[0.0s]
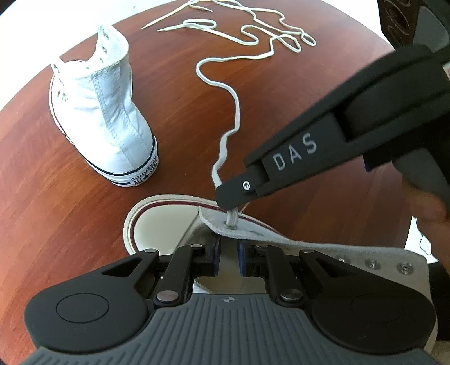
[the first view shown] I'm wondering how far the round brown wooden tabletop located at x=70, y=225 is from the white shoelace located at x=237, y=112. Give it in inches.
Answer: Around 8.8 inches.
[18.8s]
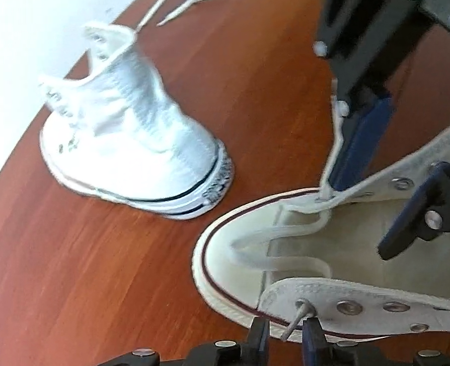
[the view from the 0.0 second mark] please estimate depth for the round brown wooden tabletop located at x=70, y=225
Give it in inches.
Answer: Looks like 6.2 inches.
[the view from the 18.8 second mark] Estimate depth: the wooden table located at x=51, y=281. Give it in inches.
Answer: About 11.9 inches.
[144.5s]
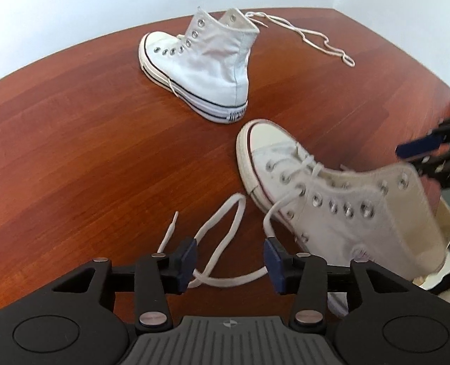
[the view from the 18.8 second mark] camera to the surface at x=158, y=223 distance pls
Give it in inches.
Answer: That's 11.0 inches.
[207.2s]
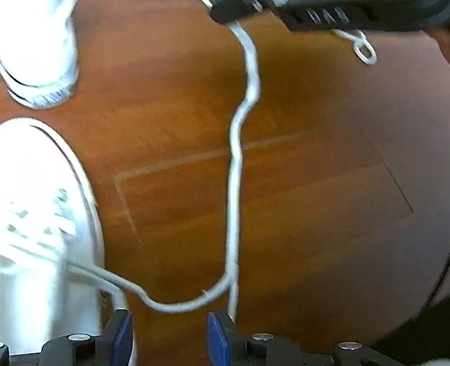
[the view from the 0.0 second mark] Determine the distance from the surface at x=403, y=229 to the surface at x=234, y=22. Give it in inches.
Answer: Looks like 19.2 inches.
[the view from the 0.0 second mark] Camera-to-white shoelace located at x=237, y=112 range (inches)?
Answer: It's 9.4 inches away.
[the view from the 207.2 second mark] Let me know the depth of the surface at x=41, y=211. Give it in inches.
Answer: Roughly 9.0 inches.
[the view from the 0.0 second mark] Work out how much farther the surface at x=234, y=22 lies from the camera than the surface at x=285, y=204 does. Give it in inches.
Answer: Approximately 5.9 inches.
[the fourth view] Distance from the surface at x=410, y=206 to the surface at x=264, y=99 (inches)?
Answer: It's about 8.0 inches.
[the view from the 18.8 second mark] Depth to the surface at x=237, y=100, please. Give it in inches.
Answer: It's 12.5 inches away.
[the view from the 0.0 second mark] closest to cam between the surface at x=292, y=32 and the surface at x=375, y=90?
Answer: The surface at x=375, y=90 is the nearer one.
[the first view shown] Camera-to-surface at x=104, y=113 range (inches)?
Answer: The depth is 4.3 inches.
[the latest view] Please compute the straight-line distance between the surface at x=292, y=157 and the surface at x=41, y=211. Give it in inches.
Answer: About 9.9 inches.
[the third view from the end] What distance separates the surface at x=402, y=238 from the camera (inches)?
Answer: 5.3 inches.
